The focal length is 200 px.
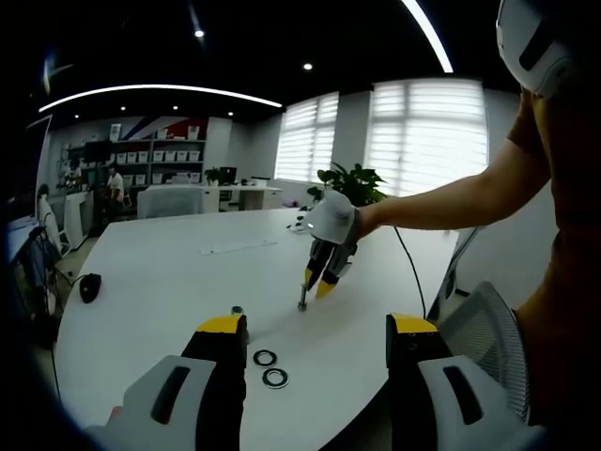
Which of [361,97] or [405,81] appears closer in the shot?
[405,81]

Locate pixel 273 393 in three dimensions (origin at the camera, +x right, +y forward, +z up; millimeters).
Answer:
(-48, 192, -210)

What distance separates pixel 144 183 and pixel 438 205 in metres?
5.201

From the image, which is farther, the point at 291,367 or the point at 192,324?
the point at 192,324

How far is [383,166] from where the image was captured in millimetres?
2598

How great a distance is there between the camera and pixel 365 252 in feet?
2.597

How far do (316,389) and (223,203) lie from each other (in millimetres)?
3662

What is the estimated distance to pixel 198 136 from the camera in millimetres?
4220

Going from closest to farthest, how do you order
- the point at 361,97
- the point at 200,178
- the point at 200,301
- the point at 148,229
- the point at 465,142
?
the point at 200,301 → the point at 148,229 → the point at 465,142 → the point at 361,97 → the point at 200,178

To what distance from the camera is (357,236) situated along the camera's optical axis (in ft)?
1.070

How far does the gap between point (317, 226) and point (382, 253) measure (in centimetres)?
60.2

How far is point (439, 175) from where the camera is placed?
203.2cm

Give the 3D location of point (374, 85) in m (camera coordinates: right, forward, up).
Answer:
(1.024, 2.466, 2.352)

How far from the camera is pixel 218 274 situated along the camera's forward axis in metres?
0.466

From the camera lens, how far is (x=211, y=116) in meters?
4.316

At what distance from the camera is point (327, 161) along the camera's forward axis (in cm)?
344.0

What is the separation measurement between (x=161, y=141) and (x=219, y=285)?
16.813 feet

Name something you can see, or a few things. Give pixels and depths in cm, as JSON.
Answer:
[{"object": "washers", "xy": [265, 356], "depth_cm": 25.4}]
